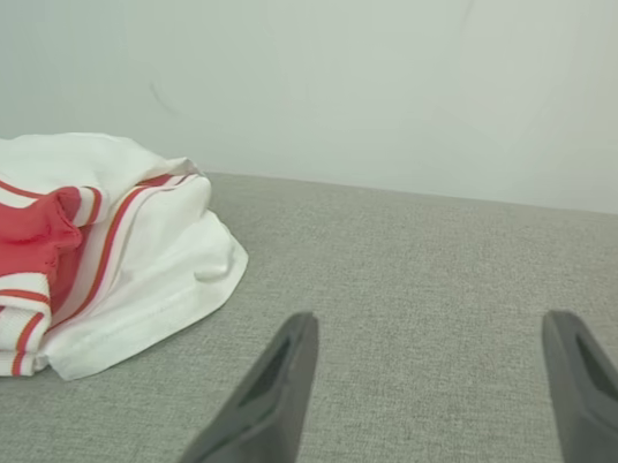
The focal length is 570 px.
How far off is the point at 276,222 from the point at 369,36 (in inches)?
11.11

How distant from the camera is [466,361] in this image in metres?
0.256

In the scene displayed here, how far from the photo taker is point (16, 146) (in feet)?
1.256

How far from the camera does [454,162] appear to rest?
62.3cm

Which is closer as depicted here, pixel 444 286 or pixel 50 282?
pixel 50 282

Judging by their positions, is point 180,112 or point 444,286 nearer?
point 444,286

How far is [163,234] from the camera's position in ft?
1.080

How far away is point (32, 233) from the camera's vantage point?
29.0 cm

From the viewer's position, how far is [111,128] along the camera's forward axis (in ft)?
2.303

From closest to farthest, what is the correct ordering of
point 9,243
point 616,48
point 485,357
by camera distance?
point 485,357 < point 9,243 < point 616,48

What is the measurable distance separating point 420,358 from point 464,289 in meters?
0.069

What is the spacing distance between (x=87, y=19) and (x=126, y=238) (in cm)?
42.6

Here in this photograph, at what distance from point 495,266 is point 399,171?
31.9 cm

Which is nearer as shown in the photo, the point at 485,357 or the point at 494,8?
the point at 485,357

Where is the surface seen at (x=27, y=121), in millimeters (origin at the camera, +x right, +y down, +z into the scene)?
(-309, -119, 721)

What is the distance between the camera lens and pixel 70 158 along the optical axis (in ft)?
1.184

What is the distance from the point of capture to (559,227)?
39.6cm

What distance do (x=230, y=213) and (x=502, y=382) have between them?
0.250 metres

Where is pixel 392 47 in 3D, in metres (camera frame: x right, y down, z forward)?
(0.089, -0.187, 0.597)

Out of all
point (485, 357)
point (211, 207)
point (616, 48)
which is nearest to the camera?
point (485, 357)

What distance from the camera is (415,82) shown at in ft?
1.978

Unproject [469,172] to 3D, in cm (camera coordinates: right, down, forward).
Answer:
(18.2, -6.8, 62.2)

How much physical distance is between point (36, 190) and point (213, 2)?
36.7cm
